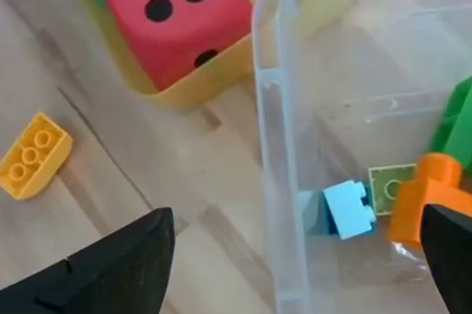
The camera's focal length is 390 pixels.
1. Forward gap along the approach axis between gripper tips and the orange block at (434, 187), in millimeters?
115 millimeters.
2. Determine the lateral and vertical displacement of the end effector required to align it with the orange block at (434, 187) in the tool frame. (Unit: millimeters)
86 millimeters right; 38 millimeters down.
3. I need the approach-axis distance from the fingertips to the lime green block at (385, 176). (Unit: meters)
0.149 meters.
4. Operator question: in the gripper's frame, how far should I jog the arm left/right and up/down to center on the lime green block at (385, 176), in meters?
0.068 meters right; 0.046 meters down.
